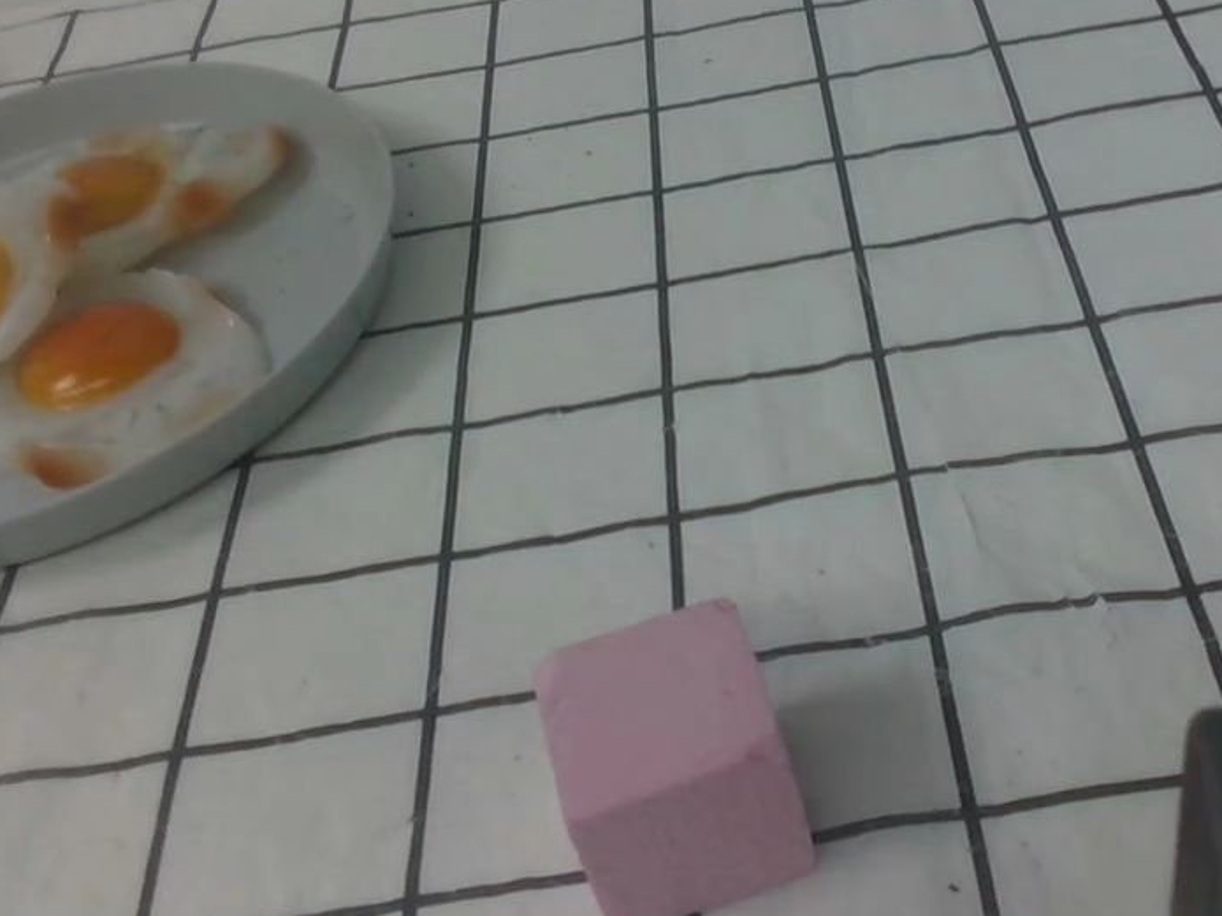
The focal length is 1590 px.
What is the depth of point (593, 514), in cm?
33.1
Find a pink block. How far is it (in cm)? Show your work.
Position in the image: (684, 811)
Endpoints: (624, 628), (714, 906)
Size in pixels = √((714 - 624)² + (906 - 628)²) = 292 px
Physical size ≈ 4.7 cm
Distance = focal length × physical size / size in pixels = 1590 × 4.7 / 292 = 25.6 cm
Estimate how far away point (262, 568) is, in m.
0.335
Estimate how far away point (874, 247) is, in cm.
38.2
